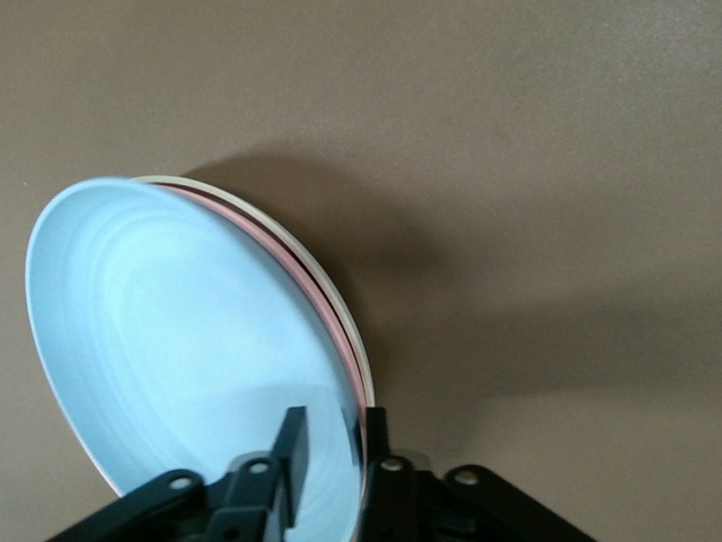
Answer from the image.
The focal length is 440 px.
Query: How far away from the viewer does the blue plate at (181, 338) sit? Roughly is fine. Reply in plain English. Not visible? Then just say "null".
Result: Measured from the camera, the blue plate at (181, 338) is 214 millimeters away.
Query: how far is the surface at (627, 142) from the surface at (372, 473) in real life
Roughly is fine. Reply in plain English.
Result: Measured in 3D, the distance from the surface at (372, 473) to the surface at (627, 142) is 133 millimeters.
